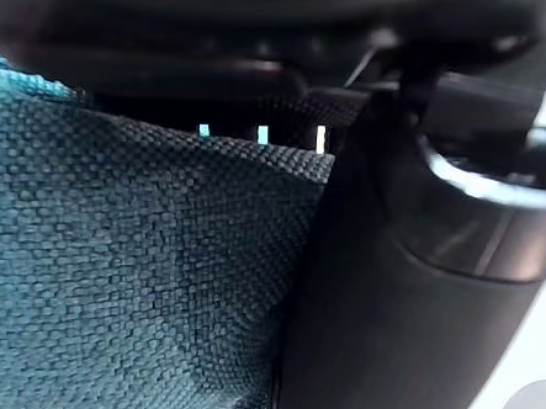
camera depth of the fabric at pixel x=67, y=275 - 55 mm
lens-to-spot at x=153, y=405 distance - 64 mm
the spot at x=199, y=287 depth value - 61 mm
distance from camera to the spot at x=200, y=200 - 61 mm
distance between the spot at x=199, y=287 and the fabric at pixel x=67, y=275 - 20 mm
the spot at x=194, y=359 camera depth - 63 mm
